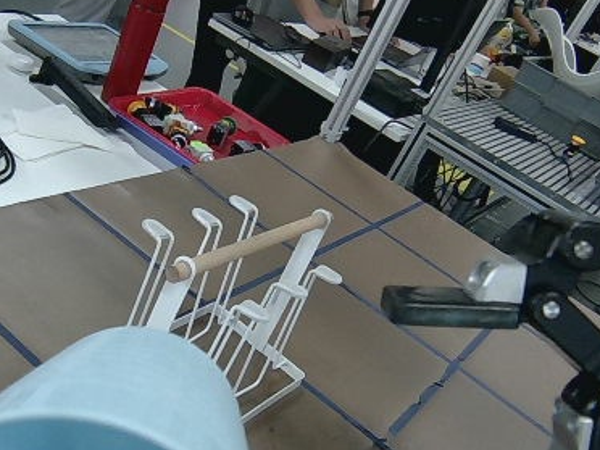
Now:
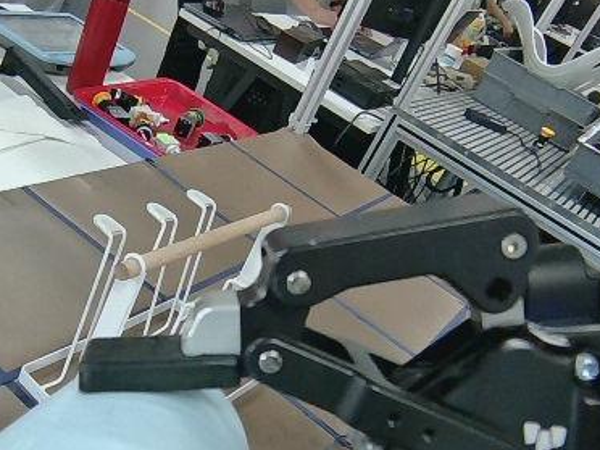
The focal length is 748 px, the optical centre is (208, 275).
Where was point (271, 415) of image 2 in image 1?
[311, 418]
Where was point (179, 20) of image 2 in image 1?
[207, 30]
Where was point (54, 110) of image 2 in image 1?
[90, 118]
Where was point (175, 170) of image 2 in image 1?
[211, 177]
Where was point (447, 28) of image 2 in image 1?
[478, 37]
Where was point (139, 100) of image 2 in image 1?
[173, 109]
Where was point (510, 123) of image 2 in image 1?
[540, 132]
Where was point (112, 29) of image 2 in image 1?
[147, 40]
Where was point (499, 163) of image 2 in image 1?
[529, 172]
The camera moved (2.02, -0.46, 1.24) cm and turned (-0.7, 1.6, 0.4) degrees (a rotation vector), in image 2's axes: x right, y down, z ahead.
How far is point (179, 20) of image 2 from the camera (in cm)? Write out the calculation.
Match in image 1: (207, 30)
Lens distortion: small
Without the rotation = (207, 30) rotated by (0.7, -1.6, -0.4) degrees = (184, 20)
Shift in x = 184 − 179 = 5 px, too small to triangulate
Depth ≈ 220.8 cm
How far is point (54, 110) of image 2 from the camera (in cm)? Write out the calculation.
Match in image 1: (90, 118)
Lens distortion: small
Without the rotation = (90, 118) rotated by (0.7, -1.6, -0.4) degrees = (67, 109)
Shift in x = 67 − 54 = 13 px
Pixels from centre = 67 − 208 = -141 px
Depth = (focal length × move right − pixels from centre × move ahead) ÷ shift = (748 × 2.02 − (-141) × 1.24) ÷ 13 = (1510.96 − (-174.84)) ÷ 13 = 1685.8 ÷ 13 = 129.7 cm
